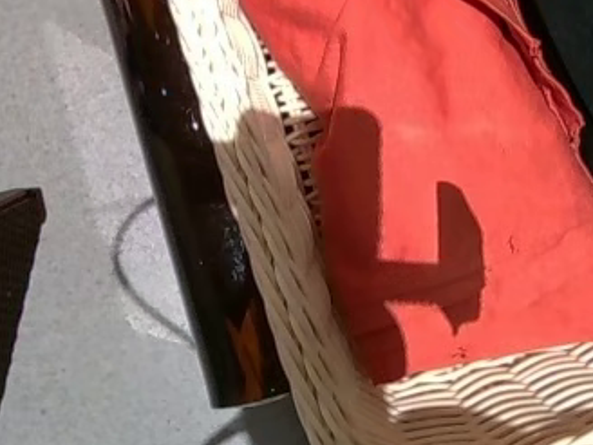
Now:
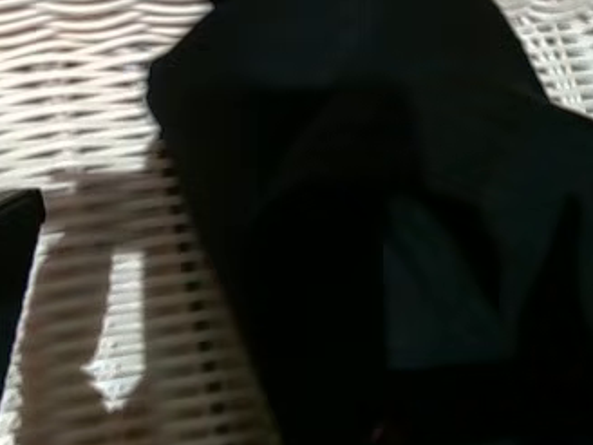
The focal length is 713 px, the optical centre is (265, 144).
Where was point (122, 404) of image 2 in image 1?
out of view
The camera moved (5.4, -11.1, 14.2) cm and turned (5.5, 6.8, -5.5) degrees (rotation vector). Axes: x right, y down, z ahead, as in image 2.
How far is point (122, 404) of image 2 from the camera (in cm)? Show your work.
Same point in image 1: out of view, so can't triangulate
Estimated depth ≈ 17.5 cm
